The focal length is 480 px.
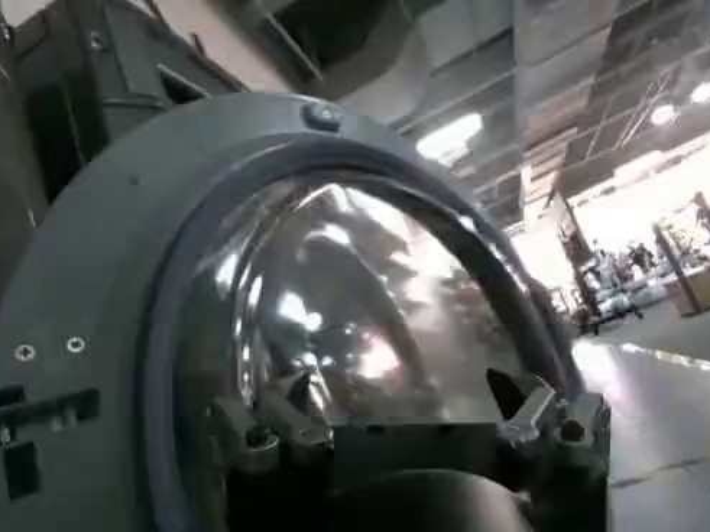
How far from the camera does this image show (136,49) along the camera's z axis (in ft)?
1.542

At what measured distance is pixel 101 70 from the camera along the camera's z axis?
0.438 meters

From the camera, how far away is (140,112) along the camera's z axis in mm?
443

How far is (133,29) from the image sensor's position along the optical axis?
0.479m

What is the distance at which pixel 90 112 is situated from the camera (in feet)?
1.401

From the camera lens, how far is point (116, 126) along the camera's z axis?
1.387 ft

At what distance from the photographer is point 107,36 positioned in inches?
17.90
